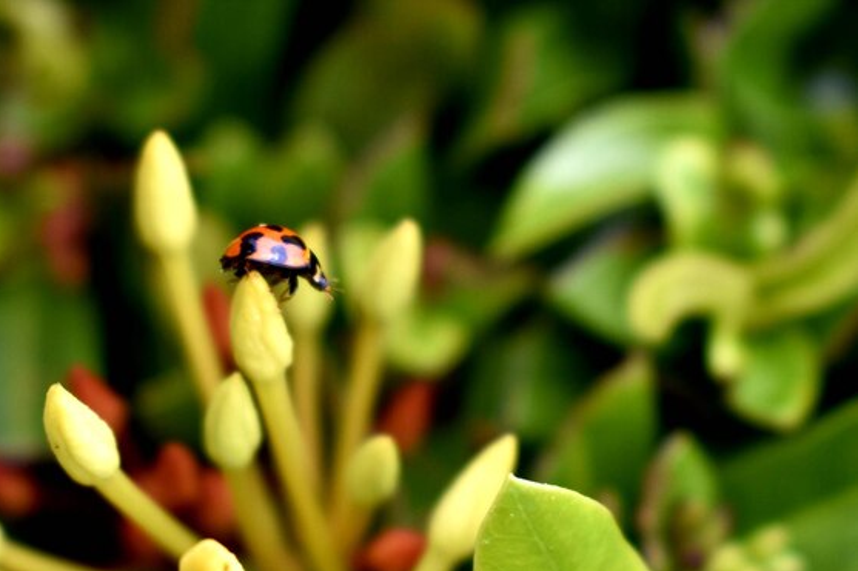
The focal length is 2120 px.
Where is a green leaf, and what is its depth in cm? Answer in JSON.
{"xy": [595, 168], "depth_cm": 14.1}
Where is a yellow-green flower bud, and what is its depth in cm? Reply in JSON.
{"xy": [470, 499], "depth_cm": 11.6}
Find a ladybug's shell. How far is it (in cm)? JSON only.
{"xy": [274, 257], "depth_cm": 11.4}
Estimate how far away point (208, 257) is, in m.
0.140
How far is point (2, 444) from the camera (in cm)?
14.2
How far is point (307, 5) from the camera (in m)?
0.159
